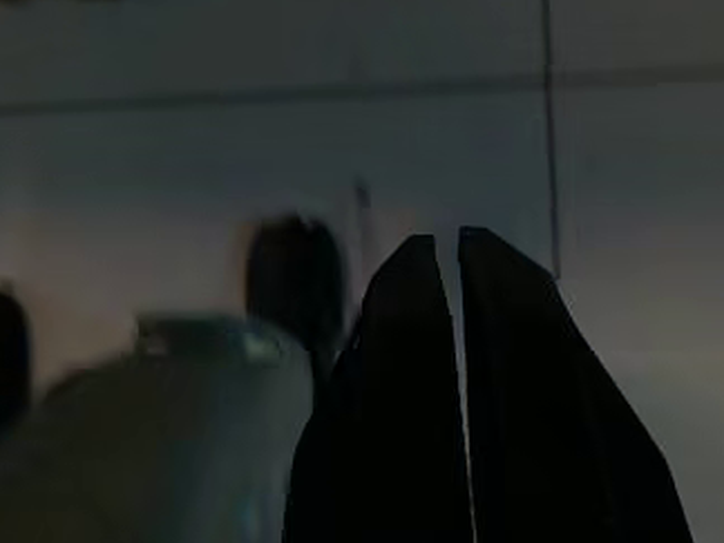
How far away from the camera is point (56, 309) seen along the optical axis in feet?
2.23

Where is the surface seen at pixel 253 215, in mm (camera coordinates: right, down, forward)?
(-80, -43, 664)

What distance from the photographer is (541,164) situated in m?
0.65

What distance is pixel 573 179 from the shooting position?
64.7 cm

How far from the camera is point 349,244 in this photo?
2.173 feet

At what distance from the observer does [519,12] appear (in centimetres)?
64.1

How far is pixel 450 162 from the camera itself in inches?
25.68

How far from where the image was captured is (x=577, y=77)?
642mm

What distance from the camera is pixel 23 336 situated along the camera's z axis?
68.3 centimetres

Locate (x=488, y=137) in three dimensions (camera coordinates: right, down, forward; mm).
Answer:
(92, -99, 649)

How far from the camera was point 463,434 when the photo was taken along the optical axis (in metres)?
0.08

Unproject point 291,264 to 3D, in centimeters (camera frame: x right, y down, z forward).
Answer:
(-5.0, -0.6, 64.6)
